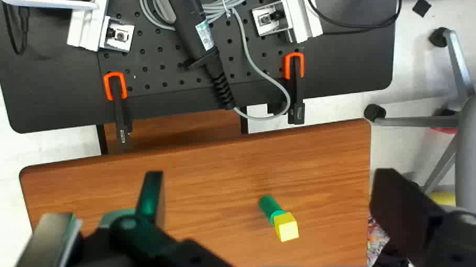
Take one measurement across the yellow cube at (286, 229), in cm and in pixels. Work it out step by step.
Real size ~ 4.2 cm
Edges: (283, 214), (289, 240)
Size in the image = sqrt((289 - 283)**2 + (240 - 214)**2) = 27 px
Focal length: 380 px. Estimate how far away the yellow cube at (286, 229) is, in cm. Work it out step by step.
Distance from the camera = focal length * real size / size in the image = 380 * 4.2 / 27 = 59.1 cm
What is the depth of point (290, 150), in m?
0.667
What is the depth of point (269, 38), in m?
0.596
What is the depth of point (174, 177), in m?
0.644
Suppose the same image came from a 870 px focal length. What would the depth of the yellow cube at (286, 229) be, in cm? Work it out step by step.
Distance from the camera = focal length * real size / size in the image = 870 * 4.2 / 27 = 135.3 cm
